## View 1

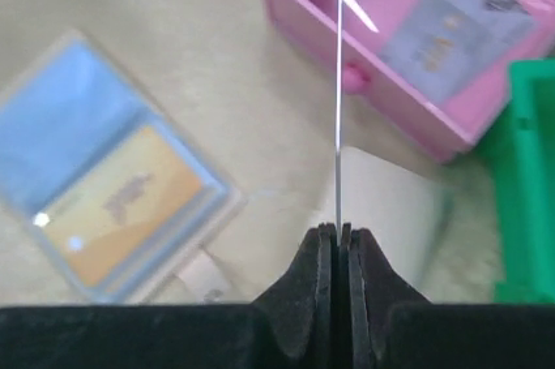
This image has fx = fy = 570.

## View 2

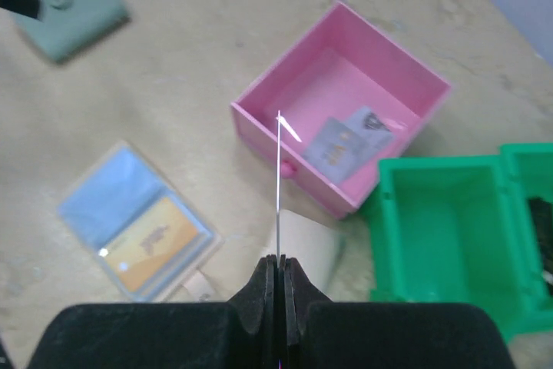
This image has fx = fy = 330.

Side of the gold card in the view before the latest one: left.
